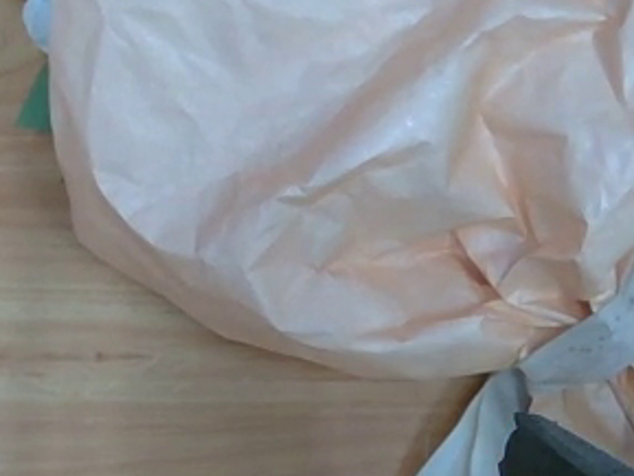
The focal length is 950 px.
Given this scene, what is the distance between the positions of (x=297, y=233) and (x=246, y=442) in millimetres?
93

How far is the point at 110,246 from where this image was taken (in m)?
0.325

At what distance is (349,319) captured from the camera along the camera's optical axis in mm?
312

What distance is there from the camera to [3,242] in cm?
34.6

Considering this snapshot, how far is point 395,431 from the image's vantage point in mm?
365

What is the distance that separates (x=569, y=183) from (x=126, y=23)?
14.4 cm

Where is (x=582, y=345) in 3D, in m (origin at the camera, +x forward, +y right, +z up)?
(0.324, 0.088, -0.037)

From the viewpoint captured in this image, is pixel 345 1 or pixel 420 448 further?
pixel 420 448

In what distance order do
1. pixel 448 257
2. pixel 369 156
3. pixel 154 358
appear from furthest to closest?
pixel 154 358 → pixel 448 257 → pixel 369 156

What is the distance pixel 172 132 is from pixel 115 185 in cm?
2.5

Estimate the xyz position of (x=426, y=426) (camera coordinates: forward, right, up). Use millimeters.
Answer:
(368, 42, -73)

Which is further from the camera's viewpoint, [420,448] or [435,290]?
[420,448]

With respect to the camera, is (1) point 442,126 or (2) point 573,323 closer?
(1) point 442,126

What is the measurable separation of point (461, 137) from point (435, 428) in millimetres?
125

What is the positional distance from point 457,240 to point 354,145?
0.050m

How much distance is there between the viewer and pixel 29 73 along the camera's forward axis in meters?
0.364

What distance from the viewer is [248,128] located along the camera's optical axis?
11.83 inches

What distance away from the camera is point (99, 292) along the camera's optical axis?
1.148 ft

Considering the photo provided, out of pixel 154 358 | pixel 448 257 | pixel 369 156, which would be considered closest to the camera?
pixel 369 156

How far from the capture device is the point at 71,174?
31.2 centimetres

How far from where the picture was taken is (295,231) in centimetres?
30.1

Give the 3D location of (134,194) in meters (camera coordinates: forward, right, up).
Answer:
(0.301, -0.058, 0.014)

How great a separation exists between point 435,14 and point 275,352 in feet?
0.403
